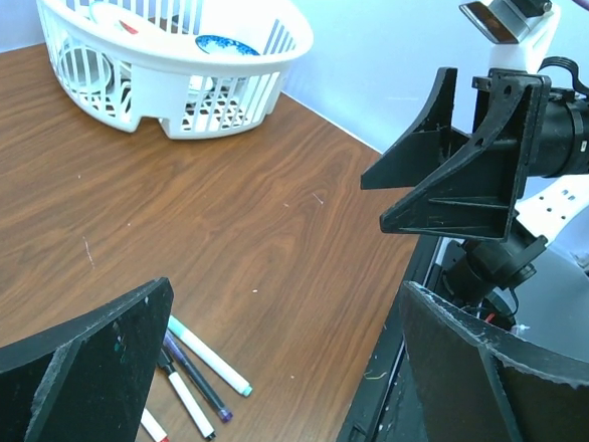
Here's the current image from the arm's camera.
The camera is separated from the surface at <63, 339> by 8.8 centimetres.
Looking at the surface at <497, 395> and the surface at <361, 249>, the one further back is the surface at <361, 249>.
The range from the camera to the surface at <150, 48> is 46.1 centimetres.
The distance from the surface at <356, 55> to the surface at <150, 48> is 44.1 centimetres.
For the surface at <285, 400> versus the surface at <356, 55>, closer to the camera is the surface at <285, 400>.
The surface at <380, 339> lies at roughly 49.7 centimetres from the camera.
